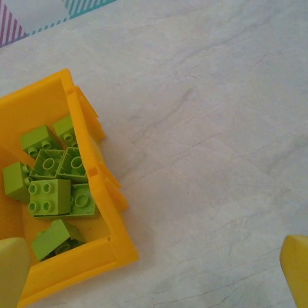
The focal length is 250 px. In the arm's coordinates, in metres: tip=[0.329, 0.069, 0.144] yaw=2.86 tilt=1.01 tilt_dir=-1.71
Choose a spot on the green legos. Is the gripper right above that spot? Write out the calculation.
Green legos: pixel (54, 186)
Where the gripper would land: (189, 279)
Offset right in the image ≈ -0.111 m
Offset up in the image ≈ 0.074 m
Image right, in the arm's axes = (cos(yaw), sin(yaw)) = (cos(2.86), sin(2.86)) = (-0.961, 0.278)
Image up, in the arm's axes = (-sin(yaw), cos(yaw)) = (-0.278, -0.961)
Move = offset right · image right + offset up · image up = -0.111 · (-0.961, 0.278) + 0.074 · (-0.278, -0.961) = (0.086, -0.102) m
Target = tip + move = (0.329, 0.069) + (0.086, -0.102) = (0.415, -0.033) m
Distance to move = √(0.086² + (-0.102)²) = 0.133 m
Lined up (within 0.02 m)? 0.133 ≥ 0.02, so no
